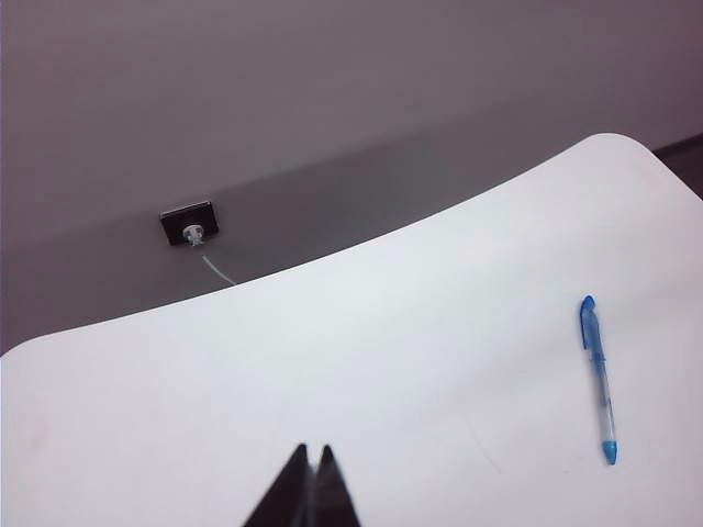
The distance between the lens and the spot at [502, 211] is 53.5 centimeters.
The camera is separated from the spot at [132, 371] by 40.9 centimeters.
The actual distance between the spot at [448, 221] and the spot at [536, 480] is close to 25.6 centimeters.
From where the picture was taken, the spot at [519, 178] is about 56.4 centimeters away.
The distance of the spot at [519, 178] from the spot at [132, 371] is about 43.7 centimeters.
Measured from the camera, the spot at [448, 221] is 52.3 centimeters away.
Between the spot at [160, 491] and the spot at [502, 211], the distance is 40.8 centimeters.
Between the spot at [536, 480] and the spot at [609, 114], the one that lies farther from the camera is the spot at [609, 114].
